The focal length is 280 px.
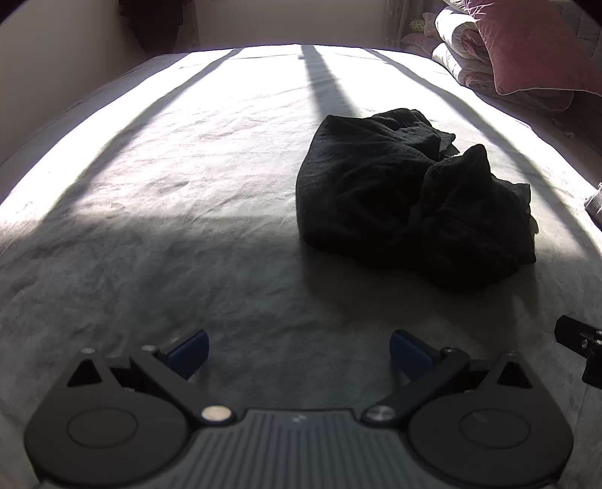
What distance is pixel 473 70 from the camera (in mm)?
618

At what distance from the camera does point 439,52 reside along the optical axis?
34.09 inches

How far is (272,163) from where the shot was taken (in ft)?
0.894

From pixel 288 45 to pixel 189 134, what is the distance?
1178mm

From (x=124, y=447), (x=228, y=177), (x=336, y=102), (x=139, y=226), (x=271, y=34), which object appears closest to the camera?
(x=124, y=447)

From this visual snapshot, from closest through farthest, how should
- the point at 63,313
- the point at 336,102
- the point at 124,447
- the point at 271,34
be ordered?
the point at 124,447 < the point at 63,313 < the point at 336,102 < the point at 271,34

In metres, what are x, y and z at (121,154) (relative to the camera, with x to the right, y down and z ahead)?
(-0.252, -0.158, 0.319)

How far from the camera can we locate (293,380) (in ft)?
0.449

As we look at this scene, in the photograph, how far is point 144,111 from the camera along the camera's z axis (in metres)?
0.449

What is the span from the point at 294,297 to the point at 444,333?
0.095 meters

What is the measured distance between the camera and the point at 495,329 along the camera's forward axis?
0.149m

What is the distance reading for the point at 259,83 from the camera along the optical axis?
1.678ft

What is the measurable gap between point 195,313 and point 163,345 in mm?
28

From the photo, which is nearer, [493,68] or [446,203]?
[446,203]

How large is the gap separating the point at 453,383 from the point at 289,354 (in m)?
0.091

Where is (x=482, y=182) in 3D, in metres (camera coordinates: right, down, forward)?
(0.151, -0.068, 0.189)

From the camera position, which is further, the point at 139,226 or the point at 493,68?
the point at 493,68

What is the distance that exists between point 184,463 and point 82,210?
0.308 metres

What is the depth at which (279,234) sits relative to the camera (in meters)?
0.205

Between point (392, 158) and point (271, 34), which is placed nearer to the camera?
point (392, 158)

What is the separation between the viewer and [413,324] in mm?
156

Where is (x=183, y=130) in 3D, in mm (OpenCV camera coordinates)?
(-167, -196, 350)

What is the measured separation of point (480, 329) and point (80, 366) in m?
0.206
